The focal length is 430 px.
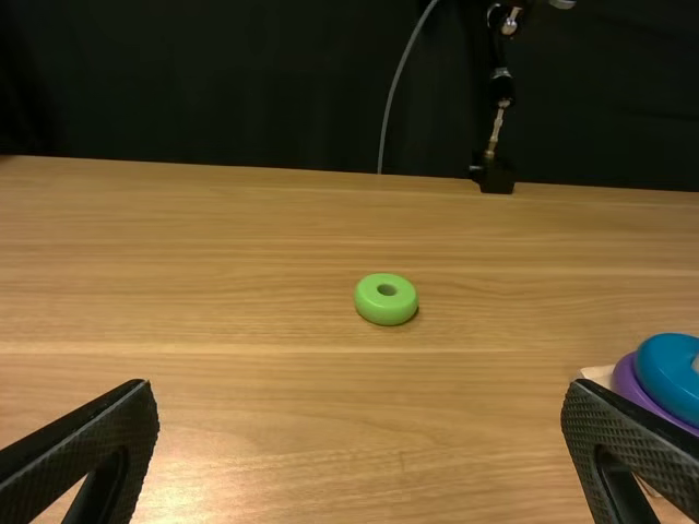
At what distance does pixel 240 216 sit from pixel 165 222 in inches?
3.08

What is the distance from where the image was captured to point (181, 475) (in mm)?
226

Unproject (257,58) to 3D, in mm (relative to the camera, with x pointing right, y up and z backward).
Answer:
(-134, 280, -591)

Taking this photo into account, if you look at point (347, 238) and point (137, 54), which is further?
point (137, 54)

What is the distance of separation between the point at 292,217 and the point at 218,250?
0.327 ft

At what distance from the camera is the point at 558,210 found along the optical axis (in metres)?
0.57

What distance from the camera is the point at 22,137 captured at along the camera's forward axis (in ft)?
1.99

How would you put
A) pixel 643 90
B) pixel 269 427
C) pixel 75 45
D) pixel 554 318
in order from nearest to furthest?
pixel 269 427, pixel 554 318, pixel 75 45, pixel 643 90

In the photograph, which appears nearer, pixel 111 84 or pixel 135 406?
pixel 135 406

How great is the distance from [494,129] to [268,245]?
36.7 cm

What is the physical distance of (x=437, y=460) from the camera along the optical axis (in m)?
0.25

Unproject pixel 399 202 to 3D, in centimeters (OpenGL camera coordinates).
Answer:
(5.8, 7.2, -54.3)

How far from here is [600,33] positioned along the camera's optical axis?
2.028 feet

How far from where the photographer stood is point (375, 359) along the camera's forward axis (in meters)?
0.31

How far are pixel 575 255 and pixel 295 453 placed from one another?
37.3 centimetres

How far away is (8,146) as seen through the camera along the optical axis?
59.5 centimetres

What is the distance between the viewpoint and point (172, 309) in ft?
1.11

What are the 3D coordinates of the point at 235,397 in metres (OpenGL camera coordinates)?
(-0.075, -0.088, -0.272)

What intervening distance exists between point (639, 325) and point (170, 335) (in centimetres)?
39.0

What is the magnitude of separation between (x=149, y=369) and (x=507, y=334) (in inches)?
10.61

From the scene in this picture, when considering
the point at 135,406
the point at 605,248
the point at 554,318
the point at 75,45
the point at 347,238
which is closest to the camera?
the point at 135,406

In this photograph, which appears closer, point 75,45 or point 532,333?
point 532,333

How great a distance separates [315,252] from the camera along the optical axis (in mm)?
427
